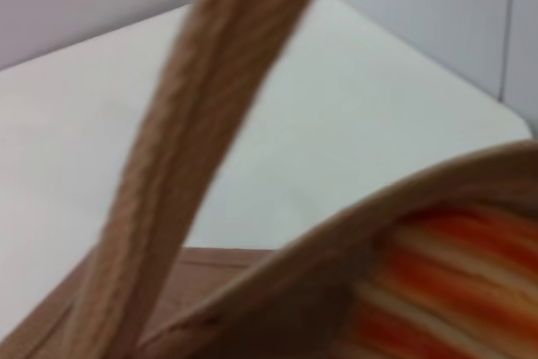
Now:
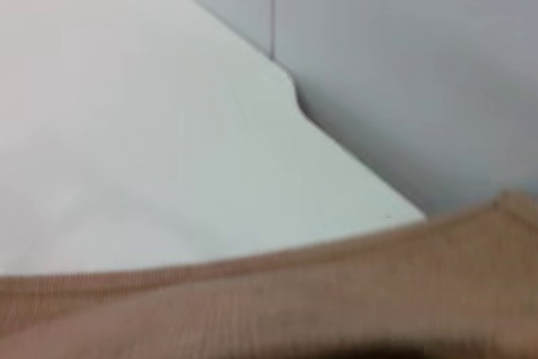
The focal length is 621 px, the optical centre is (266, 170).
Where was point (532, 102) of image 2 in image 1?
out of view
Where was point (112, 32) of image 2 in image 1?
[327, 75]
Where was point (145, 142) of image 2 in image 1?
[369, 187]
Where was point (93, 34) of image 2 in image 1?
[308, 77]
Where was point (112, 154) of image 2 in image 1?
[336, 198]
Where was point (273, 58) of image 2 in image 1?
[501, 100]
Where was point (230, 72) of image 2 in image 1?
[454, 114]
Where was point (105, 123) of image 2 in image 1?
[327, 167]
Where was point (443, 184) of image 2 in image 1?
out of view
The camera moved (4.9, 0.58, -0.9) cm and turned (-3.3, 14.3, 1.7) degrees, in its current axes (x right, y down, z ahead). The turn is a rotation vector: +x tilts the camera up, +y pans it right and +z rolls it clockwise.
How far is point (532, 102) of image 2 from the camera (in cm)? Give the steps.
Match in image 1: out of view, so can't triangulate
Depth by eye ~ 32.8 cm
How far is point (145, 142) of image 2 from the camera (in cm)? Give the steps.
Match in image 1: (369, 187)
Lens distortion: small
Corrected for the turn = (369, 187) rotated by (3.3, -14.3, -1.7) degrees = (213, 150)
Shift in x = 213 - 145 = 68 px
Pixels from centre = 213 - 266 = -53 px
Depth = (focal length * move right - pixels from centre * move ahead) / shift = (621 * 4.9 - (-53) * (-0.9)) / 68 = (3042.9 - 47.7) / 68 = 2995.2 / 68 = 44.0 cm
